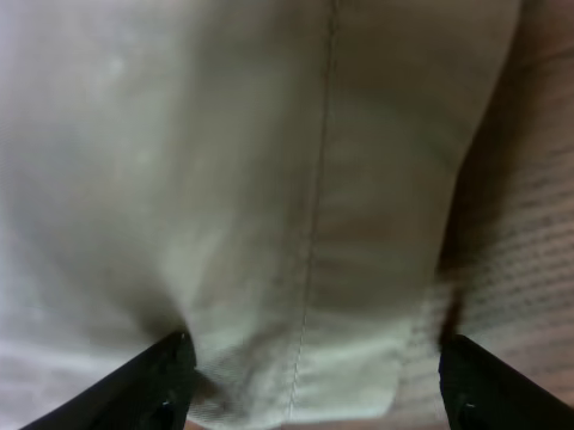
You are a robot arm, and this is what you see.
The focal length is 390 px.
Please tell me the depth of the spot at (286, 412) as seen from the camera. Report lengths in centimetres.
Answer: approx. 10.8 cm
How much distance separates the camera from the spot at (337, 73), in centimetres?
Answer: approx. 6.8 cm
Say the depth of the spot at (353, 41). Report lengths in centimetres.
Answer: approx. 6.5 cm
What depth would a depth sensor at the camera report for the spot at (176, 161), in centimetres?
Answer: approx. 7.9 cm
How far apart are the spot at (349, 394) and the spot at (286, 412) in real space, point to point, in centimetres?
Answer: approx. 1.8 cm
